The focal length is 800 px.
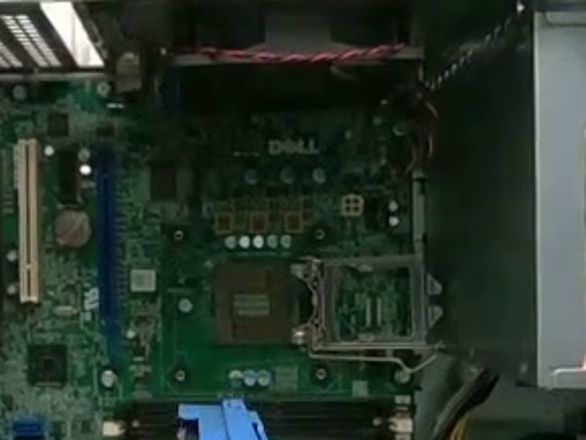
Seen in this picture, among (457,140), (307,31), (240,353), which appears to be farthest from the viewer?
(240,353)

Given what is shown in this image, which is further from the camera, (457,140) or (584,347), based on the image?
(457,140)

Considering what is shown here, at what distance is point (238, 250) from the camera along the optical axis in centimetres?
42.6

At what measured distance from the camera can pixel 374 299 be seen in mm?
431

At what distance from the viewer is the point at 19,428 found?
402 millimetres

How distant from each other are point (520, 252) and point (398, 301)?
0.417 ft

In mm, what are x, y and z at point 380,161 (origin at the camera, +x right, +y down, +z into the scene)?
(45, -30, 435)

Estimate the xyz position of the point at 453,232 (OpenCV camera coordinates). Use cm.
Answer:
(7.5, 0.6, 39.5)

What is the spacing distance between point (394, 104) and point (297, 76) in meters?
0.114

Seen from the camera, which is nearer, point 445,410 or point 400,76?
point 400,76

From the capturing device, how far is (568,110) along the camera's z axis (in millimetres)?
302

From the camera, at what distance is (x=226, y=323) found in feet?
1.380

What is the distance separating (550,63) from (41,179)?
250mm

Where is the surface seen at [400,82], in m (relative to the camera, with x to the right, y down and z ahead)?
(0.047, -0.061, 0.375)

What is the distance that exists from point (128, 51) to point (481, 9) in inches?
6.60

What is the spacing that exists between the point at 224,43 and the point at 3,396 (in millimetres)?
235

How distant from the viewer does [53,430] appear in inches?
16.14

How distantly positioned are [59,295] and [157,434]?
0.297ft

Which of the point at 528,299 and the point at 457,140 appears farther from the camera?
the point at 457,140

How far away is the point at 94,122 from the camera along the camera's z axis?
42.2 cm

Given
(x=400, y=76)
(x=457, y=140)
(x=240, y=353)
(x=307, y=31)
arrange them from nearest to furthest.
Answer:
(x=307, y=31) → (x=400, y=76) → (x=457, y=140) → (x=240, y=353)

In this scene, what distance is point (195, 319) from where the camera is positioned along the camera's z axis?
422 millimetres

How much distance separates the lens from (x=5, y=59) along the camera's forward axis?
1.286ft
